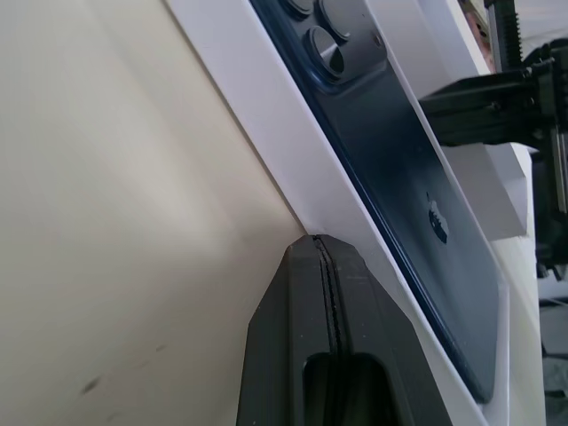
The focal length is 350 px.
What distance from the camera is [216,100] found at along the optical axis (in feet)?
0.325

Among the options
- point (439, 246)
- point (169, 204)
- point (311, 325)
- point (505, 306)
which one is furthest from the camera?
point (505, 306)

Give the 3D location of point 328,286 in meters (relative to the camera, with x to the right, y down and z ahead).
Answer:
(0.009, 0.015, 0.070)

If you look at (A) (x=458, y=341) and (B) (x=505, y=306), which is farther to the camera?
(B) (x=505, y=306)

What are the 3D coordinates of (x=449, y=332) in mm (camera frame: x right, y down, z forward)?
(47, 35, 101)

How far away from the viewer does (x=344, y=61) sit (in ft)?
0.343

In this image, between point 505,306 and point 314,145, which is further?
point 505,306

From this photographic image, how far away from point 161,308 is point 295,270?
3.0 cm

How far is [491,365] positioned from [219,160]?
11.6 cm

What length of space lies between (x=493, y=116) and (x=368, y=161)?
0.112 metres

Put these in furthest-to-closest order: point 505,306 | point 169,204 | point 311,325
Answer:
point 505,306, point 169,204, point 311,325

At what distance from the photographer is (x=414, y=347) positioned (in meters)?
0.063

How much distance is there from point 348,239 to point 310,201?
1.4 cm

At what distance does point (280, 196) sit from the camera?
10.4 cm

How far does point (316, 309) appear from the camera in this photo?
0.210 ft

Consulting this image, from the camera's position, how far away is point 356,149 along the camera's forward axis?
0.094 metres

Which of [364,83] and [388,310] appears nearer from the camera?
[388,310]

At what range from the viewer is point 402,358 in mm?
59

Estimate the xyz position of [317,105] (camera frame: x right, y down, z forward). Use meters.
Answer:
(0.008, -0.027, 0.088)

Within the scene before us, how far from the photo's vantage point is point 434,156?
0.152 meters

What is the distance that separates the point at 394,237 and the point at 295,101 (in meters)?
0.044

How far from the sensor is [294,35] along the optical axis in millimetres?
89
